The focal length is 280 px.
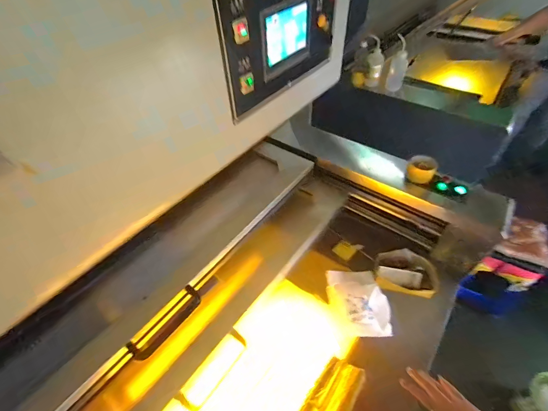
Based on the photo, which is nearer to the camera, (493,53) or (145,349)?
(145,349)

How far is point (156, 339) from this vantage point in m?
0.650

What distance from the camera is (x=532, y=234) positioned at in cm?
128.6

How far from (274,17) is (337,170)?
55.4cm

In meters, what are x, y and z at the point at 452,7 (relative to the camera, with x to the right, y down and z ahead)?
(1.373, -1.524, 2.113)

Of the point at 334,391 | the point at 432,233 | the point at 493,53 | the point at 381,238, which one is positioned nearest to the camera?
the point at 334,391

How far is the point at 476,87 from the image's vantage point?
2159mm

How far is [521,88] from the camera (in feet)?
6.173

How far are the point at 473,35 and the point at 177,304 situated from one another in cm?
274.0

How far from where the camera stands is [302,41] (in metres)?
0.675

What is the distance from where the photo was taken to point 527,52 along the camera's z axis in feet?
6.028

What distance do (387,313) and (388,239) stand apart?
0.881 ft

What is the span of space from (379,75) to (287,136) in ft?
1.791

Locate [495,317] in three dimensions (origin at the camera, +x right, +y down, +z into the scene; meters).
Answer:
(1.277, 0.646, 1.576)

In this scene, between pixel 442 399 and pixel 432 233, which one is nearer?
pixel 442 399

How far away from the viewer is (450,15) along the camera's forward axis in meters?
2.142

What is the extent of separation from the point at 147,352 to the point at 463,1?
112.45 inches

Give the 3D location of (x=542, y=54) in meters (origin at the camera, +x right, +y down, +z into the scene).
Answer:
(1.678, -0.945, 1.711)

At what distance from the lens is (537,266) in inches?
47.67

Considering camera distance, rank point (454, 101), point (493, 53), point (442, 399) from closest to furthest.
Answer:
point (442, 399) < point (454, 101) < point (493, 53)

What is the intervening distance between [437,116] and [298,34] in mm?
995

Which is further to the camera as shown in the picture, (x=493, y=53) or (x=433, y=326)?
(x=493, y=53)

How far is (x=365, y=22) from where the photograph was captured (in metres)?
1.194
